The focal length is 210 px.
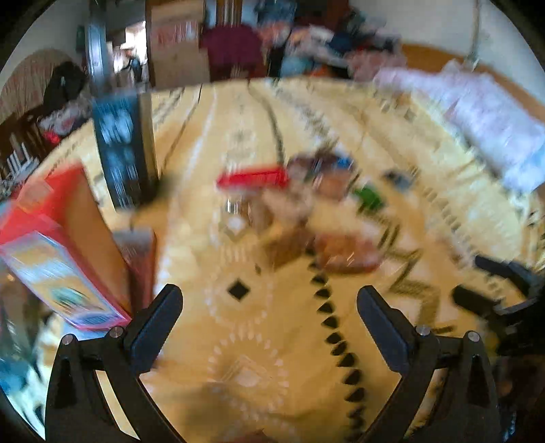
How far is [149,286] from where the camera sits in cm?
20.1

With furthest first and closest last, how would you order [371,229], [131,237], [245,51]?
[245,51], [371,229], [131,237]

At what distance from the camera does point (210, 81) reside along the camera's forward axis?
1.253 m

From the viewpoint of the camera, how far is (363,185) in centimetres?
37.4

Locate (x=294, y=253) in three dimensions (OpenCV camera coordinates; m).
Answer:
(0.029, 0.032, 0.260)

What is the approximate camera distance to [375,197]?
0.333 m

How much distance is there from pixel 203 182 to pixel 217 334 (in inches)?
9.80

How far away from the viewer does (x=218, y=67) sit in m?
1.180

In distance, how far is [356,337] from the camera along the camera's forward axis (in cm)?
18.7

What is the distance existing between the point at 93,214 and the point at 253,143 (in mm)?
392

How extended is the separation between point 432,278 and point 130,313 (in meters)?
0.386

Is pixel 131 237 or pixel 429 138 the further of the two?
pixel 429 138

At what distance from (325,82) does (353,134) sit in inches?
27.18

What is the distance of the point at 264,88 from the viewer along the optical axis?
875 millimetres

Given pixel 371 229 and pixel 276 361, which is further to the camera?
pixel 371 229

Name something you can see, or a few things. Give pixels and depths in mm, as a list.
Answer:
- red packet (254, 177): 338 mm

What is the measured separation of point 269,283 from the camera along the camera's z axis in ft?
0.759

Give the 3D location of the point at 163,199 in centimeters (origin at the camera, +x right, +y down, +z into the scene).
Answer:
(-17.7, -4.5, 30.8)
